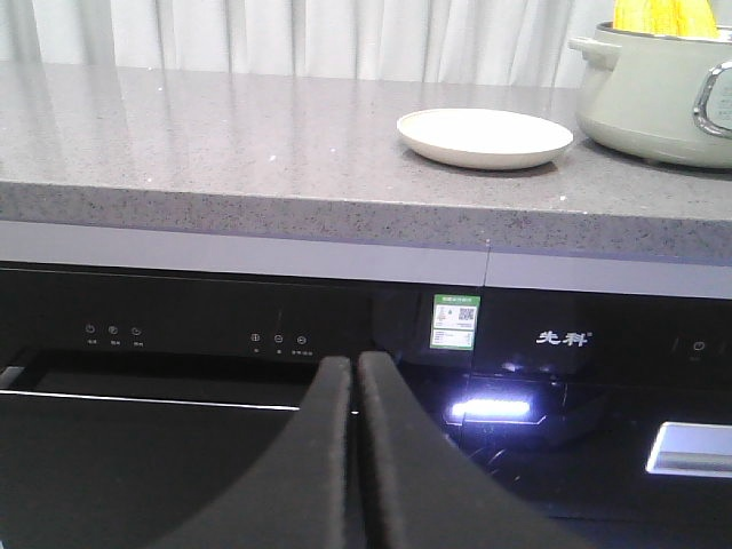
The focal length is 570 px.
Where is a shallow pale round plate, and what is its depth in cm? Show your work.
Pixel: (466, 137)
Endpoints: (403, 138), (572, 138)
Apparent span = 572 - 403 = 169 px
Real span: about 18.6 cm
Depth = focal length * real span / apparent span = 570 * 18.6 / 169 = 62.7 cm
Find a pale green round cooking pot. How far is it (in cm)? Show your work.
Pixel: (654, 92)
Endpoints: (650, 34), (650, 158)
Apparent span = 158 - 34 = 124 px
Real span: about 12.6 cm
Depth = focal length * real span / apparent span = 570 * 12.6 / 124 = 57.9 cm
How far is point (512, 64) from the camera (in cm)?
106.3
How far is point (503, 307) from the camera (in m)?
0.57
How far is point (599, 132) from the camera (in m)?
0.65
